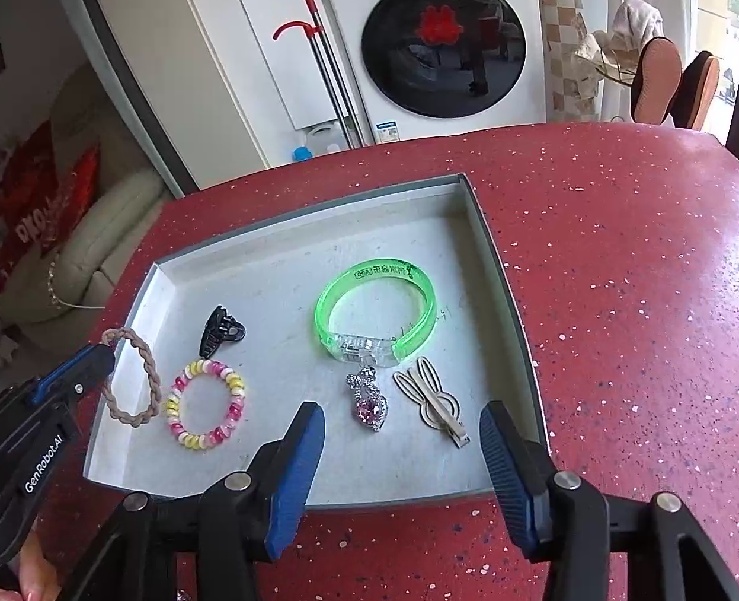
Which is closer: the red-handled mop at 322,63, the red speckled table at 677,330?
the red speckled table
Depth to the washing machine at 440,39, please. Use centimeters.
approximately 86.9 centimeters
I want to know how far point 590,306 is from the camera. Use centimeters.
approximately 19.4 centimeters
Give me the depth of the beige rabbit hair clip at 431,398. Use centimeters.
approximately 18.3 centimeters
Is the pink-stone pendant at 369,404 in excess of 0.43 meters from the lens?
no
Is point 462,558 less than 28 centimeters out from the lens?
yes
